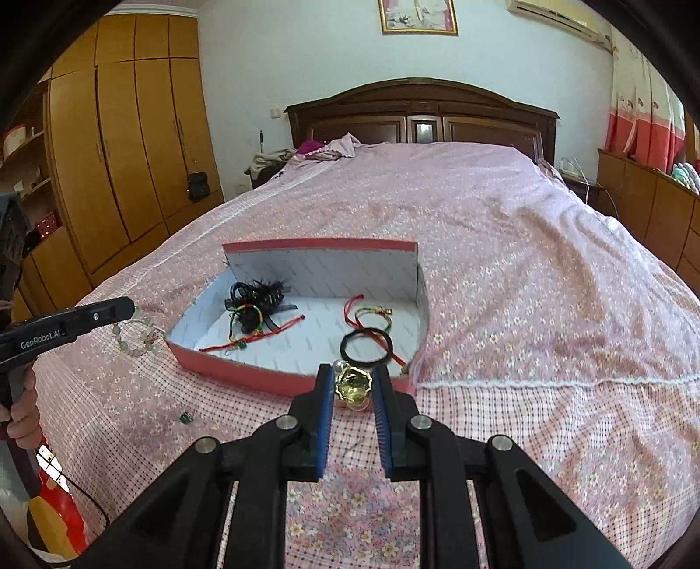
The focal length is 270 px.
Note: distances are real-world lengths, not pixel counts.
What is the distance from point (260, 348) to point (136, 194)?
2.007 meters

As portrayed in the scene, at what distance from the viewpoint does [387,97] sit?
1482 millimetres

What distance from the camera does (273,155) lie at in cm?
167.1

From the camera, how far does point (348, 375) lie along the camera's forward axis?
0.407 ft

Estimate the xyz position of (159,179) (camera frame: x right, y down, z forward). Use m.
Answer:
(-1.501, -0.978, 1.542)

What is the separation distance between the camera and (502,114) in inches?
51.69

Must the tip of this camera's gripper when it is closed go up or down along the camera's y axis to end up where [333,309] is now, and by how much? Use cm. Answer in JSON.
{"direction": "up", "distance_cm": 3.0}

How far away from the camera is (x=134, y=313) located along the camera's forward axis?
0.173 metres

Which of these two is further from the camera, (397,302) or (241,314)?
(397,302)

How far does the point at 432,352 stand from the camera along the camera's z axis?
26.3cm

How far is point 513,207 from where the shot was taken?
0.585 metres

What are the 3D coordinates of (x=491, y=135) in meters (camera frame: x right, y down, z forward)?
(0.954, -1.144, 1.378)

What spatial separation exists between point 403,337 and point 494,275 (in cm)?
18.4

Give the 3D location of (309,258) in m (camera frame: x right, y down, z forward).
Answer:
(-0.052, -0.058, 0.333)

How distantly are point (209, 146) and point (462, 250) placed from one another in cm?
255.0

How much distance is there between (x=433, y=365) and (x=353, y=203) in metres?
0.525

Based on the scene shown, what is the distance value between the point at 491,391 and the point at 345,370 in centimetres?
16.3

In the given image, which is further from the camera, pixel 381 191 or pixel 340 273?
pixel 381 191

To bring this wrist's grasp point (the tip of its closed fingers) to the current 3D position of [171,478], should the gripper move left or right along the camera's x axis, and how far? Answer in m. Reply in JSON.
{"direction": "left", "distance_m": 0.046}

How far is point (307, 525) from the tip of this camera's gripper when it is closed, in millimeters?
126

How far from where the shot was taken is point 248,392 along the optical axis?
24.4cm

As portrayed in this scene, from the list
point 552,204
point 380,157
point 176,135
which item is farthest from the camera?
point 176,135

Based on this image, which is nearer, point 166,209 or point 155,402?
point 155,402

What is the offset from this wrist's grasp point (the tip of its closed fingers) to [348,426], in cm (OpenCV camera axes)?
(-0.3, 6.7, 8.2)

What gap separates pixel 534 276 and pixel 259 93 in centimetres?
238.8

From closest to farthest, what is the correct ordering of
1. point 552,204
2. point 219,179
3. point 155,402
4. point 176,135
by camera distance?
1. point 155,402
2. point 552,204
3. point 176,135
4. point 219,179

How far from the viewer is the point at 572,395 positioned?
0.606ft
